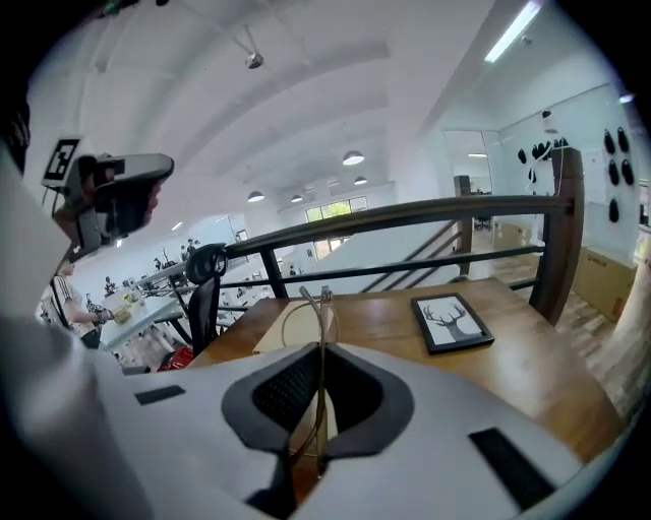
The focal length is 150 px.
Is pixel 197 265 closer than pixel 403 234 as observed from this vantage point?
Yes

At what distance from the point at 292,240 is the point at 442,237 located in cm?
194.8

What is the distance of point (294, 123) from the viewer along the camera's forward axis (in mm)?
2894

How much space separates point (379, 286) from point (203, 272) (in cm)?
201.4

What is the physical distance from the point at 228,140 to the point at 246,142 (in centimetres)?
48.0

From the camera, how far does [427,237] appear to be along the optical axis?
1.736m

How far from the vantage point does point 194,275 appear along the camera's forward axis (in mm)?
489

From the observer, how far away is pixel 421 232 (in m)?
1.745

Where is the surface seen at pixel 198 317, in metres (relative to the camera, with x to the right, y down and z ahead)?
(-0.455, 0.190, 0.444)

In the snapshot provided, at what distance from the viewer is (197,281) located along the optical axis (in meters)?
0.499

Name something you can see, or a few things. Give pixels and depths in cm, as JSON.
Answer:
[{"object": "case", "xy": [273, 335], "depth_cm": 36.8}]

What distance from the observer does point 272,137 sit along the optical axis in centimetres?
319.7

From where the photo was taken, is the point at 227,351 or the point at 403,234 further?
the point at 403,234

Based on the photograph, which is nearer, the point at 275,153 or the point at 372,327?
the point at 372,327

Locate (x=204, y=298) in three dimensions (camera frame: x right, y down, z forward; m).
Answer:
(-0.487, 0.136, 0.522)

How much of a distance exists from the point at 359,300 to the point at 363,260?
1.623 m

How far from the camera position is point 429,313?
0.351 meters

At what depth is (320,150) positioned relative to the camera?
4.275 m
